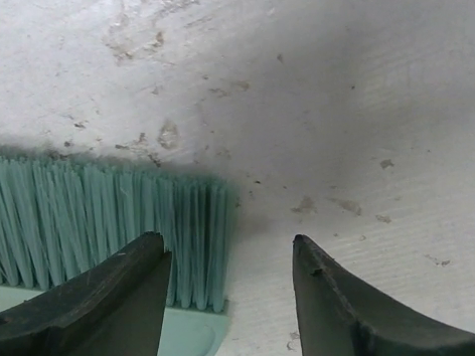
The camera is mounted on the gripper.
In the photo, the bristles at pixel x=69, y=222 is found to the left of the gripper.
